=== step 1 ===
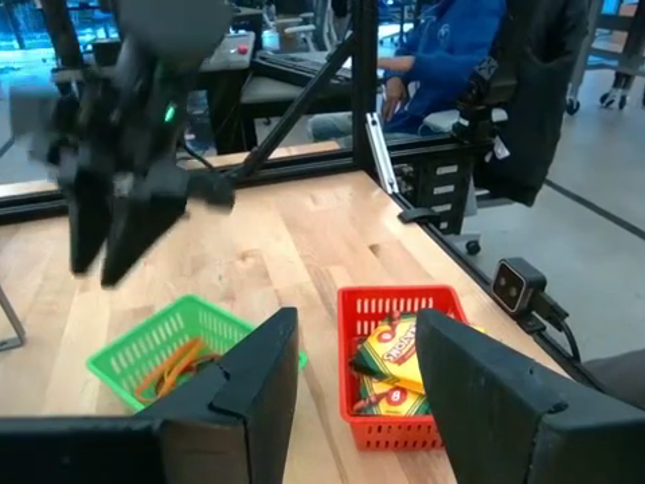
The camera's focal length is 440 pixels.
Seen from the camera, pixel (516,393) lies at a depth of 6.4 centimeters.
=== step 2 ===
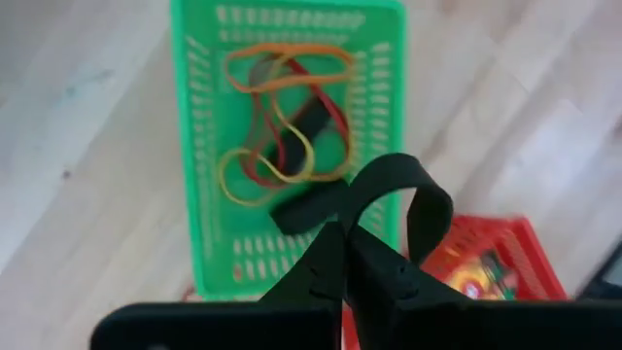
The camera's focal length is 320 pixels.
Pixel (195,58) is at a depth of 15.8 centimeters.
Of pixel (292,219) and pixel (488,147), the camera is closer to pixel (292,219).
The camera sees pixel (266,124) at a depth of 20.6 centimeters.
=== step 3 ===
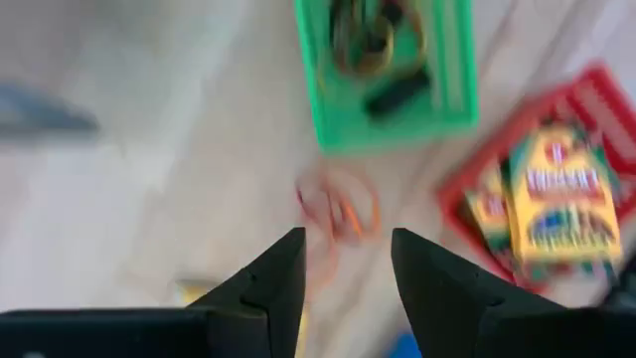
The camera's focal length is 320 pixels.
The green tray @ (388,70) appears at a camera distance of 25.9 centimeters.
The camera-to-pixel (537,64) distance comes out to 27.2 centimeters.
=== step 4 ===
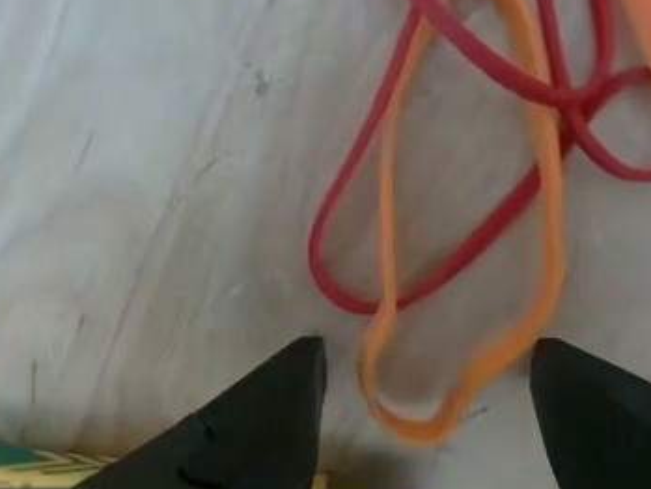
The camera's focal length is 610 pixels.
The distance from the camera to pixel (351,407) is 11.0 centimeters.
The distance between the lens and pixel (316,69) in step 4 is 9.8 centimeters.
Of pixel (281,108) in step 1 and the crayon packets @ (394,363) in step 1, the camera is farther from pixel (281,108) in step 1.
